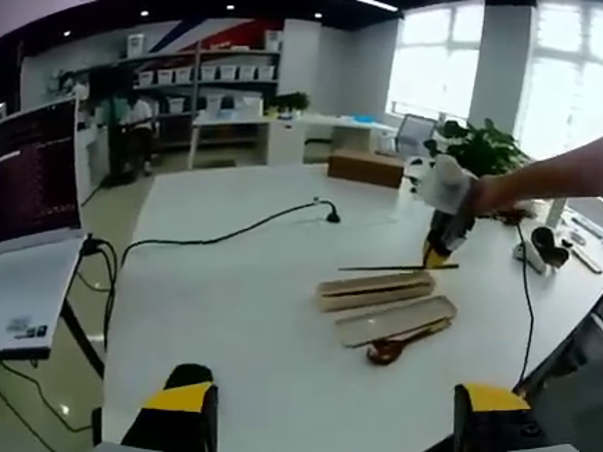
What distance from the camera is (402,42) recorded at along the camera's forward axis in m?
4.12

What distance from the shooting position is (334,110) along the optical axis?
6057 millimetres

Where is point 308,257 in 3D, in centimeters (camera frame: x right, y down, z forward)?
(1.4, 6.7, 63.4)

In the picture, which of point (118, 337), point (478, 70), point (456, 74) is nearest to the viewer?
point (118, 337)

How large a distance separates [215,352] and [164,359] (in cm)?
8.2

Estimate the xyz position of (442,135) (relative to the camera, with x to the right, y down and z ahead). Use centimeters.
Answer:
(58.3, -40.2, 110.4)

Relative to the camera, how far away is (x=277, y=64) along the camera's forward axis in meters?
5.37

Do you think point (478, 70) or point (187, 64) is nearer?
point (478, 70)

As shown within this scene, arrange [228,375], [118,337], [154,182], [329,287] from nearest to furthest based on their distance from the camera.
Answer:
[228,375]
[118,337]
[329,287]
[154,182]

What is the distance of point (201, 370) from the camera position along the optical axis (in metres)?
0.34

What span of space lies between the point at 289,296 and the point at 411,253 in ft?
1.10

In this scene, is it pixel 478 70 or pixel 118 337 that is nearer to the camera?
pixel 118 337

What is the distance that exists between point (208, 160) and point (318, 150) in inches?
68.99

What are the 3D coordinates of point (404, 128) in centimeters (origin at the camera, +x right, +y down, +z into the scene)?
(114.6, -116.0, 313.2)

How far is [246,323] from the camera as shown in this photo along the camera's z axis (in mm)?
446

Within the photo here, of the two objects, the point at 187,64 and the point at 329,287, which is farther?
the point at 187,64

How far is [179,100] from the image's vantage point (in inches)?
205.03

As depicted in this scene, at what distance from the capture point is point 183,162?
462.5 centimetres

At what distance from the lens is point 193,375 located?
0.33 m

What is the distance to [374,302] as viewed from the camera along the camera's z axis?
19.63 inches

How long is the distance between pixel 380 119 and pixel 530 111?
2870mm

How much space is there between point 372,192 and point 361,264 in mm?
508

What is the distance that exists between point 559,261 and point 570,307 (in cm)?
17.3
